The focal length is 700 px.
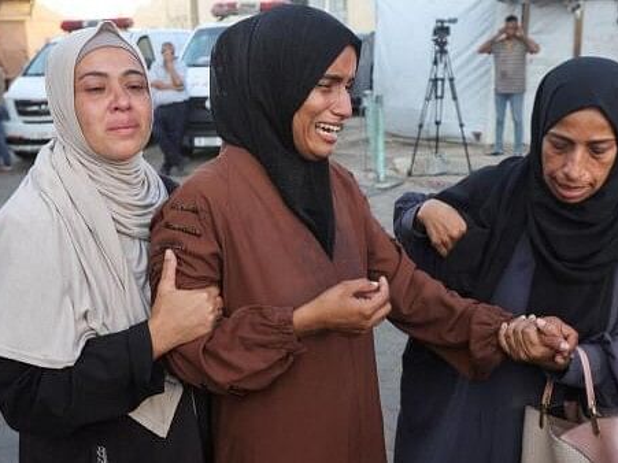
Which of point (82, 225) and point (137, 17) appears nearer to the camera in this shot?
point (82, 225)

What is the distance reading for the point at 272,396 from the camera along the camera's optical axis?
149cm

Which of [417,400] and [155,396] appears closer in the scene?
[155,396]

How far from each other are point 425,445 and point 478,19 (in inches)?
391

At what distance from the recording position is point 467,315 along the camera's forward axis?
1708 millimetres

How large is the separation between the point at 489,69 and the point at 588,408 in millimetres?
10036

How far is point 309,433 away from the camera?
4.97ft

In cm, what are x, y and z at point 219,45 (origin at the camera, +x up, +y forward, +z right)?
(39, 147, -19)

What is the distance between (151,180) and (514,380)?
3.48 feet

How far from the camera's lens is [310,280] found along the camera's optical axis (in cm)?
147

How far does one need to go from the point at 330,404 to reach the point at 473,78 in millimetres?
10412

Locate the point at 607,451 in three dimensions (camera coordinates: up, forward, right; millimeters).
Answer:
(-470, 1483, 639)

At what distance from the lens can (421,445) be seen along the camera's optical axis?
203 cm

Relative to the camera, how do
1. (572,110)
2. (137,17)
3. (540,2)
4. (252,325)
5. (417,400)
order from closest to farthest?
(252,325) → (572,110) → (417,400) → (540,2) → (137,17)

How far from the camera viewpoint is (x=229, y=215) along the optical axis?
55.5 inches

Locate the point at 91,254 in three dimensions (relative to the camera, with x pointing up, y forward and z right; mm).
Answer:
(-46, 1453, -445)

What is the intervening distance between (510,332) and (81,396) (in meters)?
0.95

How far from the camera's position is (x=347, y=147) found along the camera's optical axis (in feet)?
39.8

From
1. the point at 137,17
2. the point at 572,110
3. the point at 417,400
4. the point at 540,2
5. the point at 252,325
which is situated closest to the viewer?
the point at 252,325

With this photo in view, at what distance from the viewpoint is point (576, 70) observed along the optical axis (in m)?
1.72

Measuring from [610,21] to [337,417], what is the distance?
31.2 feet

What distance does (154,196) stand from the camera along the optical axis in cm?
169

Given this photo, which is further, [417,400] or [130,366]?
[417,400]
